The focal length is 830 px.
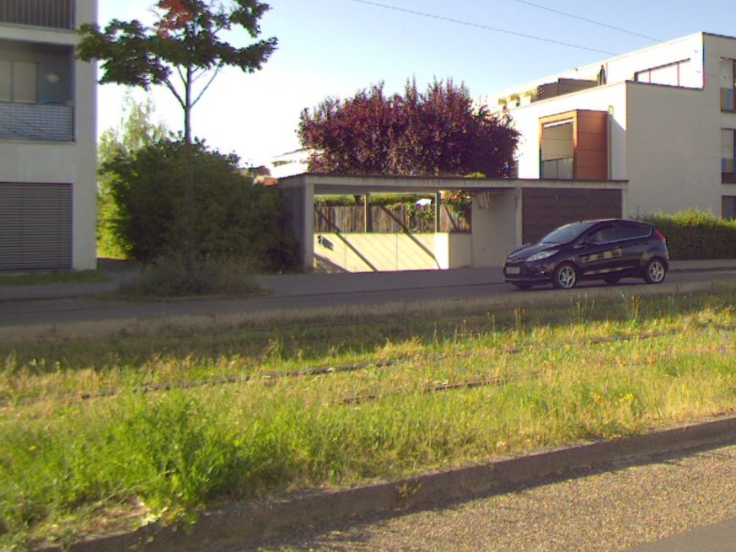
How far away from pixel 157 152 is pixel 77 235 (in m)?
4.54

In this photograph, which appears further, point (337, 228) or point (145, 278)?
point (337, 228)

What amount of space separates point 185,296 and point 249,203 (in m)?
8.35

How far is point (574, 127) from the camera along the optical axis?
31616 mm

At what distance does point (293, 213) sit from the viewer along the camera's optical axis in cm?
2381

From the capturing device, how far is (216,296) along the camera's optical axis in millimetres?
15036

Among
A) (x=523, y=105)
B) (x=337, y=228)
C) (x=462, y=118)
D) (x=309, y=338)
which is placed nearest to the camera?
(x=309, y=338)

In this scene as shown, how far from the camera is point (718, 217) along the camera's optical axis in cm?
2817

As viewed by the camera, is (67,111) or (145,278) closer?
(145,278)

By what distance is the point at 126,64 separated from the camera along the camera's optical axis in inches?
684

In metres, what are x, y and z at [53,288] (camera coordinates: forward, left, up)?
(17.33, 5.86, -0.18)

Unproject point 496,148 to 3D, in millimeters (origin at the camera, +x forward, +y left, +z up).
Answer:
(31977, -5055, 4769)

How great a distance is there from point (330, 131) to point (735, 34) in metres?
18.3

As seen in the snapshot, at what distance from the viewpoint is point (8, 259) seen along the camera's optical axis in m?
23.0

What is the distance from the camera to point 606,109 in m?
31.7

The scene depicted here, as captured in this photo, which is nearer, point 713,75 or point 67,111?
point 67,111

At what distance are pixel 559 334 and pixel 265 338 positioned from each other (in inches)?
132

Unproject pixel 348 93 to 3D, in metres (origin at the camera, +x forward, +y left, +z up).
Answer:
(37.06, 0.81, 7.75)

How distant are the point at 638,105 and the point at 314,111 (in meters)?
14.3

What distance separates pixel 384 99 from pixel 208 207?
43.4ft

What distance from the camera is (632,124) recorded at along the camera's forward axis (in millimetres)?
31102

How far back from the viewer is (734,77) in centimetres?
2761

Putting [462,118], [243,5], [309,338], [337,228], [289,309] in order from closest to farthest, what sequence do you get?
[309,338], [289,309], [243,5], [462,118], [337,228]
